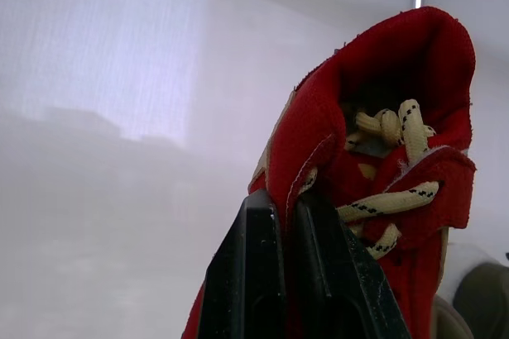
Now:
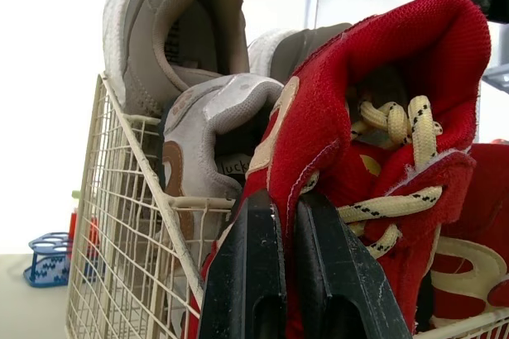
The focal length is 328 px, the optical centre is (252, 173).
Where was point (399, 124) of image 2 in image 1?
moved
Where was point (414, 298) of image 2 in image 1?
on the gripper
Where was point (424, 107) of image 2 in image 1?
moved
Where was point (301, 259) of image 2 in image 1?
on the gripper
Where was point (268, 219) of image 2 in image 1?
on the gripper
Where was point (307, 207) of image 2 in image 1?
on the gripper
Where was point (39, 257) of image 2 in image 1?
out of view
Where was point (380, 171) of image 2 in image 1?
on the gripper
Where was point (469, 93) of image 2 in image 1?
on the gripper
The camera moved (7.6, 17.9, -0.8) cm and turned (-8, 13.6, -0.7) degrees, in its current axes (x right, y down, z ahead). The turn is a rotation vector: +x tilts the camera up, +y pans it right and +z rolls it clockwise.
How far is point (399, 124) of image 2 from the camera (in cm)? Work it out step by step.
In image 1: it moved, so can't triangulate
Depth by eye ≈ 9.4 cm
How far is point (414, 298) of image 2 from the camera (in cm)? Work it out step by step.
In image 1: it moves with the camera, so can't triangulate
Depth by eye ≈ 9.7 cm
